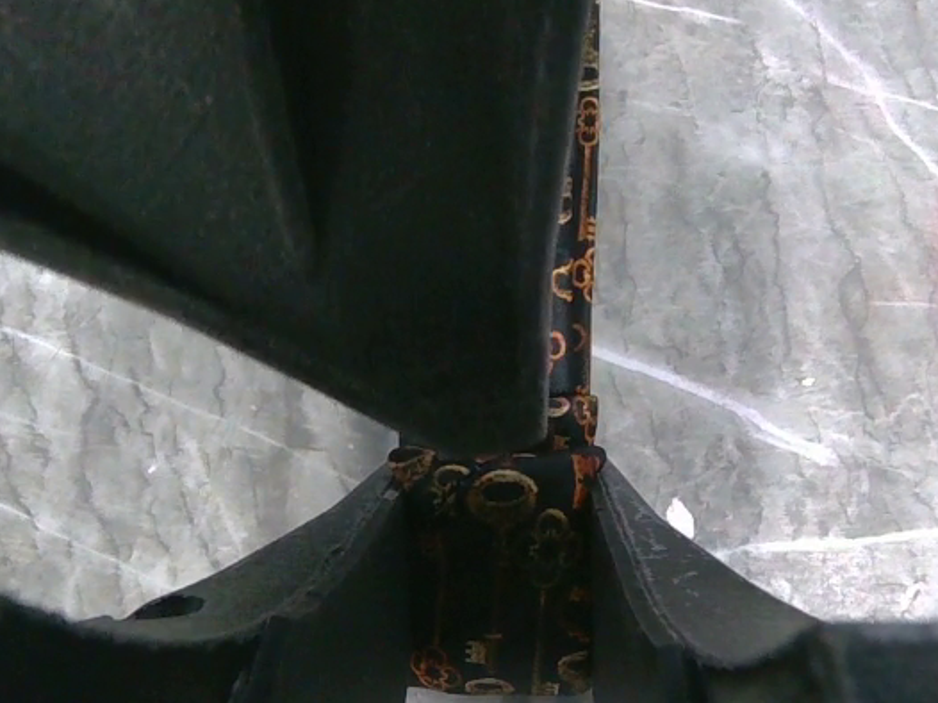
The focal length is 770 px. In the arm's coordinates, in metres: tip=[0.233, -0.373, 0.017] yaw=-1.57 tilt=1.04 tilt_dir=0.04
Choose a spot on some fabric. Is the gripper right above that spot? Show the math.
Fabric: at (501, 571)
Where the gripper would land: (505, 469)
Error right in the image ≈ 0.002 m
Error up in the image ≈ -0.017 m
Image right, in the arm's axes = (cos(yaw), sin(yaw)) = (cos(-1.57), sin(-1.57)) = (0.001, -1.000)
Image up, in the arm's axes = (-sin(yaw), cos(yaw)) = (1.000, 0.001)
Move = error right · image right + error up · image up = 0.002 · (0.001, -1.000) + (-0.017) · (1.000, 0.001) = (-0.017, -0.002) m
Target = tip + move = (0.233, -0.373) + (-0.017, -0.002) = (0.216, -0.375) m
Distance to move = √((-0.017)² + (-0.002)²) = 0.017 m
Lined up (within 0.02 m)? 0.017 < 0.02, so yes
